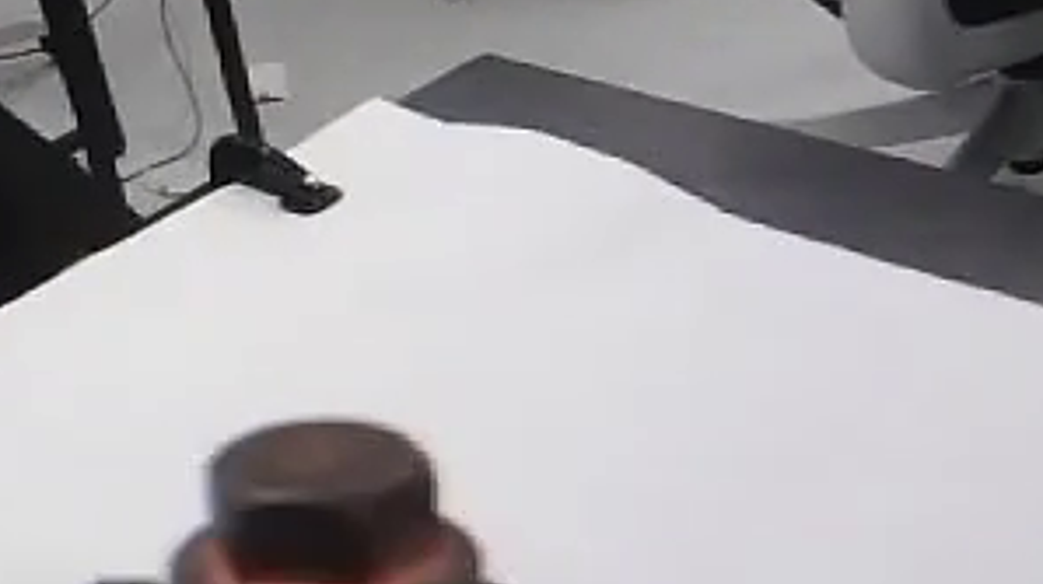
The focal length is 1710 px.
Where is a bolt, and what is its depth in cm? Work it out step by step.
Position in the image: (330, 529)
Edge pixels: (208, 501), (435, 501)
Apparent size = 435 - 208 = 227 px
Actual size: about 1.5 cm
Depth = focal length * actual size / apparent size = 1710 * 1.5 / 227 = 11.3 cm
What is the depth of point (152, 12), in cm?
301.6
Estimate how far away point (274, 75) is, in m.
2.802
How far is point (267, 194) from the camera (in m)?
0.752
